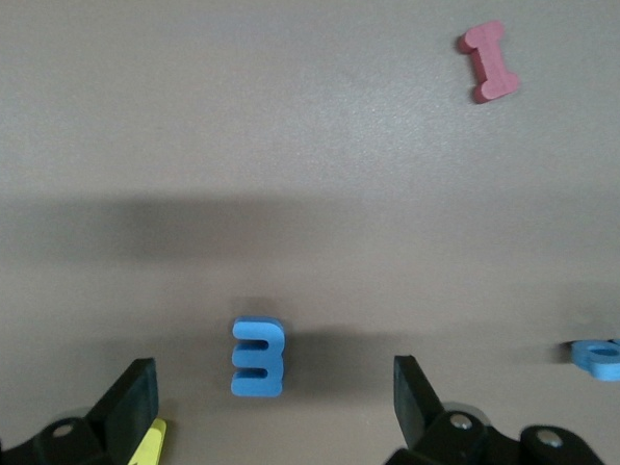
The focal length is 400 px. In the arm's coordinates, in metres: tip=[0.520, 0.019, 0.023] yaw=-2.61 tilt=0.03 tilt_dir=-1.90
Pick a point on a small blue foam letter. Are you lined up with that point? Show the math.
Small blue foam letter: pixel (257, 355)
Where the gripper would land: (278, 343)
Offset right in the image ≈ -0.009 m
Offset up in the image ≈ -0.006 m
Image right, in the arm's axes = (cos(yaw), sin(yaw)) = (cos(-2.61), sin(-2.61)) = (-0.862, -0.507)
Image up, in the arm's axes = (-sin(yaw), cos(yaw)) = (0.507, -0.862)
Move = offset right · image right + offset up · image up = -0.009 · (-0.862, -0.507) + (-0.006) · (0.507, -0.862) = (0.005, 0.010) m
New position = tip + move = (0.520, 0.019) + (0.005, 0.010) = (0.525, 0.029) m
Distance to move = √(0.005² + 0.010²) = 0.011 m
Lined up (within 0.02 m)? 0.011 < 0.02, so yes
